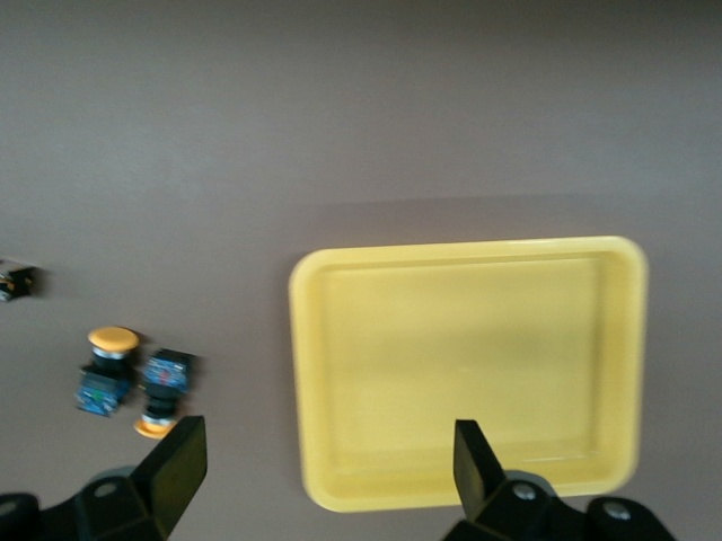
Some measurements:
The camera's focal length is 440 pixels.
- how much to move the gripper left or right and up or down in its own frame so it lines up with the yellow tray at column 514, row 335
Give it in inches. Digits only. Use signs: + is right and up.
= [6.6, -1.5]
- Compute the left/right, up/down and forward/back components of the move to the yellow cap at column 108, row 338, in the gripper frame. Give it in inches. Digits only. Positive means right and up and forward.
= [-8.8, -1.2, 9.5]
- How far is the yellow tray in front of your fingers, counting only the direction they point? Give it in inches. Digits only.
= 10.9
